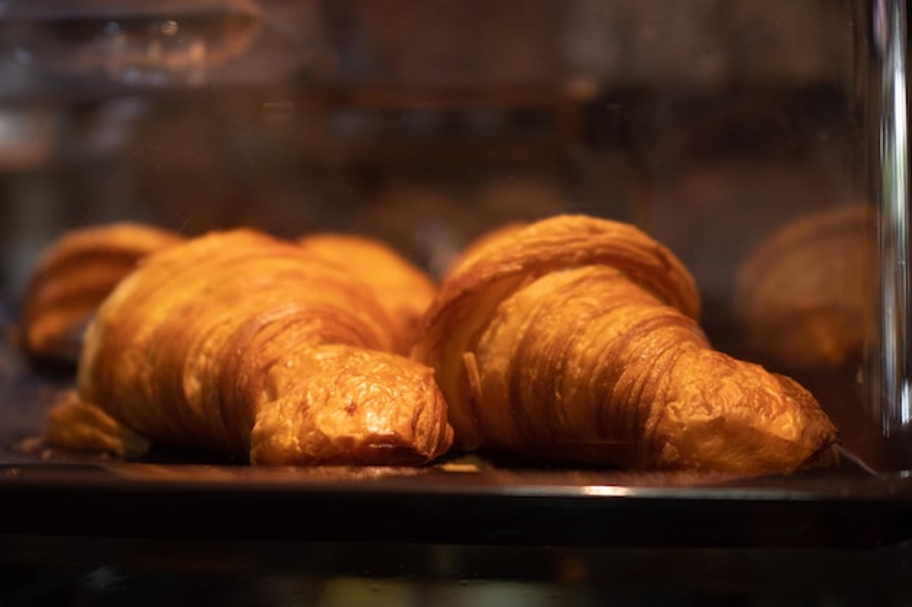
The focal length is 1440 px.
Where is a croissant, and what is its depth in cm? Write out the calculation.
Pixel: (606, 361)
Endpoints: (437, 297), (836, 451)
Size in the image = √((836 - 437)² + (451 - 297)²) = 428 px
Real size ≈ 12.0 cm
Depth = focal length · real size / size in the image = 1440 · 12.0 / 428 = 40.4 cm
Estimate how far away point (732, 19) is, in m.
0.494
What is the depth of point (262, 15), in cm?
50.2
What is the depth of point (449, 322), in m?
0.419
